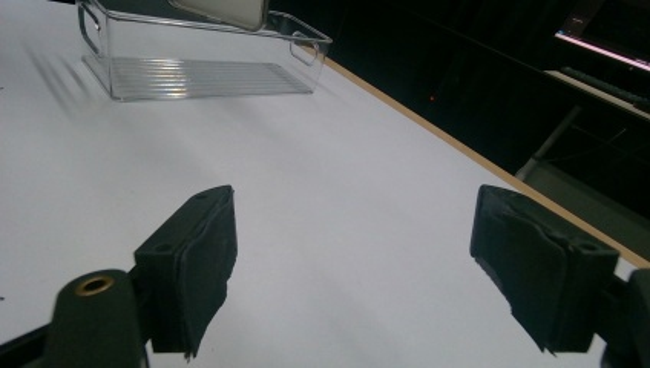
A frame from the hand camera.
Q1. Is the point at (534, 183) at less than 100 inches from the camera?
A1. yes

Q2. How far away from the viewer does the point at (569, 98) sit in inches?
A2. ~37.3 inches

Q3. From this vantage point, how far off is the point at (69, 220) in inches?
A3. ~7.3 inches

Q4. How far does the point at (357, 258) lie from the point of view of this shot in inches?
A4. ~9.3 inches

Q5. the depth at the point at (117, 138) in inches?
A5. ~10.0 inches

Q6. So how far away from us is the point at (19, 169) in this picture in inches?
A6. ~8.0 inches

